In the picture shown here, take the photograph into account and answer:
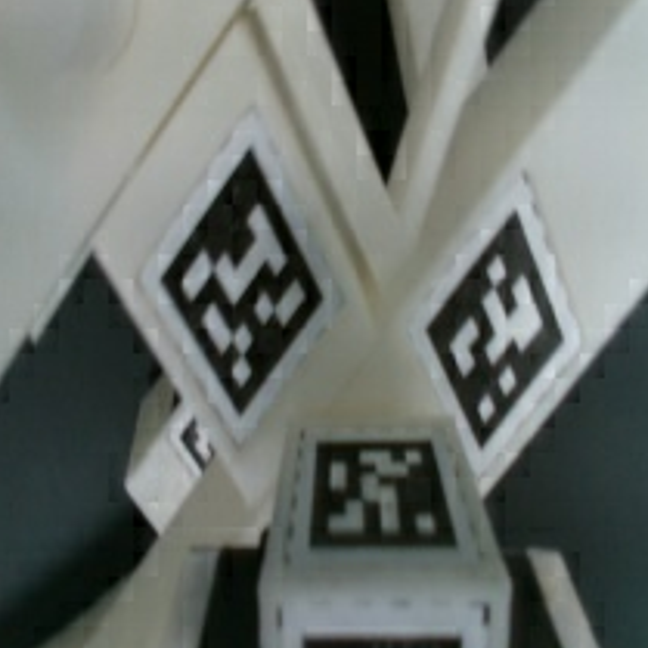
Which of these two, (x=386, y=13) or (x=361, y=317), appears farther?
(x=386, y=13)

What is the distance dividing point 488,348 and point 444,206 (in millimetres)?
19

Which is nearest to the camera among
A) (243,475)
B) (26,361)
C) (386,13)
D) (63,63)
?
(63,63)

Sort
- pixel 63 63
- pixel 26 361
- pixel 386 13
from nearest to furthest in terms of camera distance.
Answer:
1. pixel 63 63
2. pixel 386 13
3. pixel 26 361

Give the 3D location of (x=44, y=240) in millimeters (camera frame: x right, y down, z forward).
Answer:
(-51, -9, 91)

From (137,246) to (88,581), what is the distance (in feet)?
0.490

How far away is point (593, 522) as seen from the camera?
0.221 m

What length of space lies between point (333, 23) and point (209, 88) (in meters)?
0.086

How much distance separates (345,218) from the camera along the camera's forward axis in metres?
0.102

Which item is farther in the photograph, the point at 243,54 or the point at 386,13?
the point at 386,13

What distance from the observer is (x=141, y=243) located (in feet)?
0.310

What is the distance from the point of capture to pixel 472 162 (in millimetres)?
104

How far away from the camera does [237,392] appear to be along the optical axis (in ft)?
0.340

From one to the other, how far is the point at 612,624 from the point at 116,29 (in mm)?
255

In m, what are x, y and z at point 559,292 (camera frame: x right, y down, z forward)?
(0.050, -0.004, 0.102)

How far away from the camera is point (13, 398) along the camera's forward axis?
191 mm

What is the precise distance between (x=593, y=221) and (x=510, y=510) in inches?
5.13

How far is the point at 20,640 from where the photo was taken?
0.702ft

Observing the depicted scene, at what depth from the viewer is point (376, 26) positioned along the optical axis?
166mm

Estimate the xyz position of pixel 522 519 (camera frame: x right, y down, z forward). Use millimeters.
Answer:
(88, 49, 215)

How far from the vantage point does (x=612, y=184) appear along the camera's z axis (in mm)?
99

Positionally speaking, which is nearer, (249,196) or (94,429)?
(249,196)
